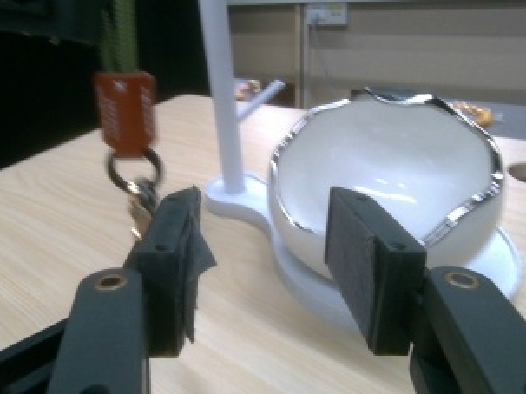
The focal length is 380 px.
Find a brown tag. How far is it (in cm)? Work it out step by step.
Position in the image: (124, 89)
Edges: (124, 74), (128, 157)
Size in pixels = sqrt((128 - 124)^2 + (157 - 74)^2) = 83 px
Real size ≈ 3.5 cm
Depth = focal length * real size / size in pixels = 380 * 3.5 / 83 = 16.0 cm
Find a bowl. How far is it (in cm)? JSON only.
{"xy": [386, 144], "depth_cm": 26.8}
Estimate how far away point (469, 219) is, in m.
0.18
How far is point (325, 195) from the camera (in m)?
0.28
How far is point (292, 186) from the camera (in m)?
0.26
